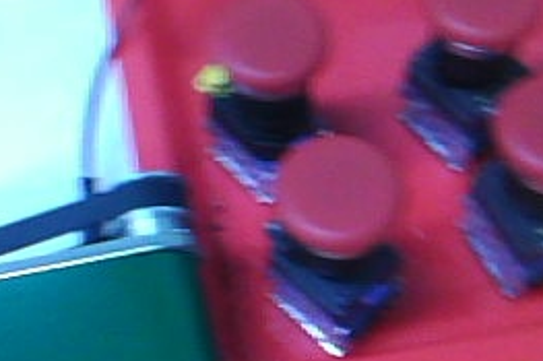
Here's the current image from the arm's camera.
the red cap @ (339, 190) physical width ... 3.4 cm
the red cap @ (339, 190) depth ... 28.3 cm
